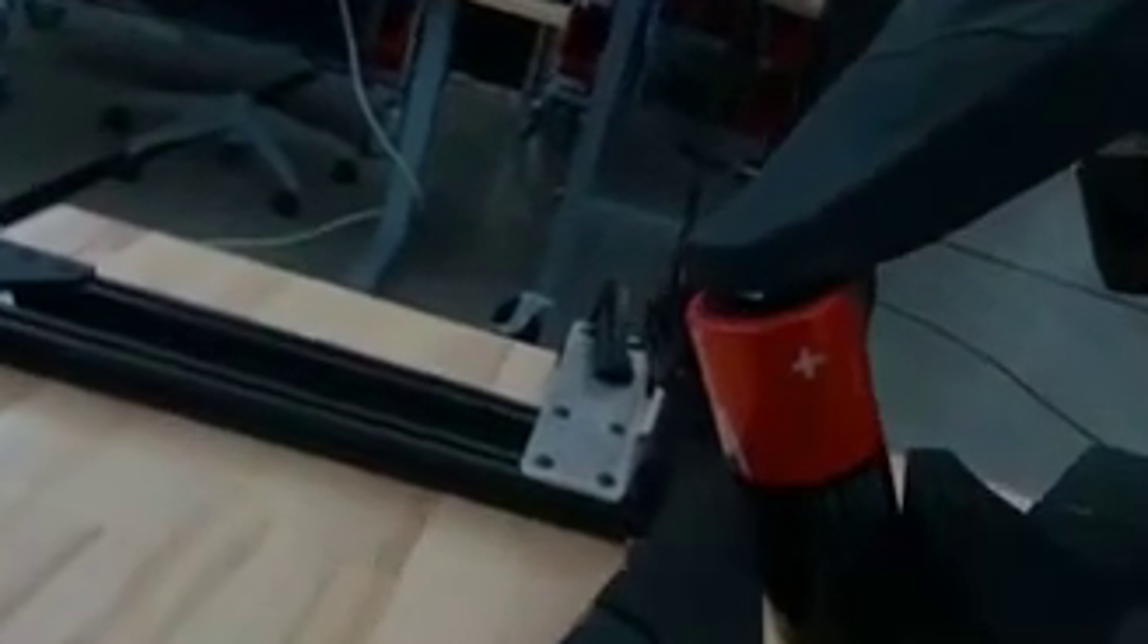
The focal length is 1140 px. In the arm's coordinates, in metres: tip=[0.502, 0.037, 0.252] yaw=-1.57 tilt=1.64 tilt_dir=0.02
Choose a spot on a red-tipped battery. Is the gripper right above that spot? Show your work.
Red-tipped battery: pixel (782, 351)
Spot straight below the gripper: (820, 512)
Offset right in the image: about -0.011 m
Offset up in the image: about -0.014 m, ignoring height (the point only appears above the landing spot because of the viewpoint)
Image right, in the arm's axes = (cos(yaw), sin(yaw)) = (cos(-1.57), sin(-1.57)) = (0.001, -1.000)
Image up, in the arm's axes = (-sin(yaw), cos(yaw)) = (1.000, 0.001)
Move = offset right * image right + offset up * image up = -0.011 * (0.001, -1.000) + (-0.014) * (1.000, 0.001) = (-0.014, 0.011) m
Target = tip + move = (0.502, 0.037) + (-0.014, 0.011) = (0.488, 0.048) m
Length of the move = sqrt((-0.014)^2 + 0.011^2) = 0.018 m
Lined up (within 0.02 m)? 0.018 < 0.02, so yes
